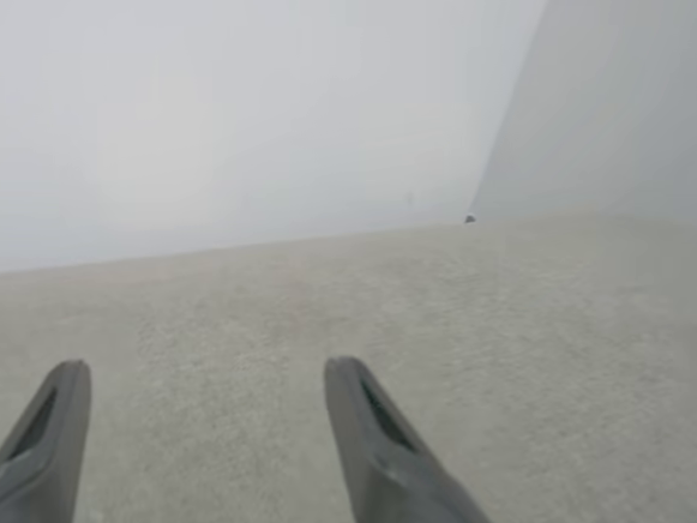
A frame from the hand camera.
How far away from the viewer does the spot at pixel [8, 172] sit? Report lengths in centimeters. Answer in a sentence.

From where the picture was taken, the spot at pixel [8, 172] is about 40.5cm away.

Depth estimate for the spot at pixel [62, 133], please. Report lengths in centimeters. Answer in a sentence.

In this image, the depth of the spot at pixel [62, 133] is roughly 42.0cm.

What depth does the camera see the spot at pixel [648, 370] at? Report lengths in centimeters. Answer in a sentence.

The spot at pixel [648, 370] is at a depth of 31.7cm.

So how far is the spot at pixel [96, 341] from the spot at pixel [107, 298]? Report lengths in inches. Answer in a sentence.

The spot at pixel [96, 341] and the spot at pixel [107, 298] are 1.6in apart.

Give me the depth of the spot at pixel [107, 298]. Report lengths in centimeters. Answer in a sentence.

From where the picture was taken, the spot at pixel [107, 298] is about 27.9cm away.

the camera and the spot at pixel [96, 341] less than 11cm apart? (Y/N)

N

